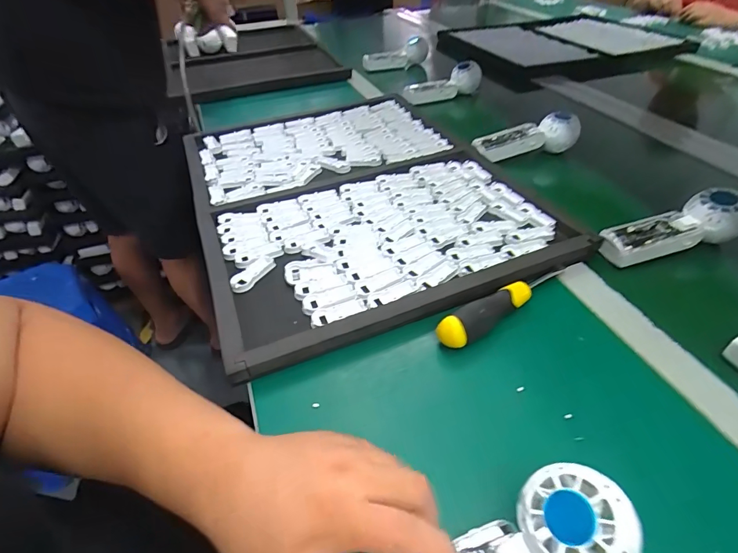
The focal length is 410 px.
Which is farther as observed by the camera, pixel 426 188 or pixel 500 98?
pixel 500 98

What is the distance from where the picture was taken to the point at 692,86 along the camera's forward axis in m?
1.376

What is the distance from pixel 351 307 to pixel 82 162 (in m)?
0.770

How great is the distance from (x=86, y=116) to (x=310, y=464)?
82.6 cm

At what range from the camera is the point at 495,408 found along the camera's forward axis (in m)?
0.357

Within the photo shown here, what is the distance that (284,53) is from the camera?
3.611ft

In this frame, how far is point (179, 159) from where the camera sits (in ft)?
2.618

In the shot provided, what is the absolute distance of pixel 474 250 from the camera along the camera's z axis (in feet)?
1.584

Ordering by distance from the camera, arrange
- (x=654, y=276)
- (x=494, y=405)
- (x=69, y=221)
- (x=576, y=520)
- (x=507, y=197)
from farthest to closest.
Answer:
(x=69, y=221)
(x=507, y=197)
(x=654, y=276)
(x=494, y=405)
(x=576, y=520)

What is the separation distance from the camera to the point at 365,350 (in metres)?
0.408

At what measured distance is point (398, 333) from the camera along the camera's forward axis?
41.9 cm

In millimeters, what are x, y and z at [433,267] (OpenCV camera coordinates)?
(72, -10, 463)

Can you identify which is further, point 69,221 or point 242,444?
point 69,221

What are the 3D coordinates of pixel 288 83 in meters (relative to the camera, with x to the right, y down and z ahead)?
(-0.188, -0.449, 0.962)

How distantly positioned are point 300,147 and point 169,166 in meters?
0.314

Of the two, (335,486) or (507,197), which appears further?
(507,197)

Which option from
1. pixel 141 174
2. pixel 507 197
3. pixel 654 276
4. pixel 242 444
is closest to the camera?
pixel 242 444

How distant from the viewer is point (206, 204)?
585 mm

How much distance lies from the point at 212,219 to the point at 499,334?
15.27 inches

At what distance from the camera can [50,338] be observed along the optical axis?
0.319 meters

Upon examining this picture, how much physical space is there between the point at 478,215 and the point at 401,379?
0.255m

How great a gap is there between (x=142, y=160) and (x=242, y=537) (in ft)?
2.605

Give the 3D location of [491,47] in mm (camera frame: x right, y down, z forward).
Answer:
(329, -613, 1109)
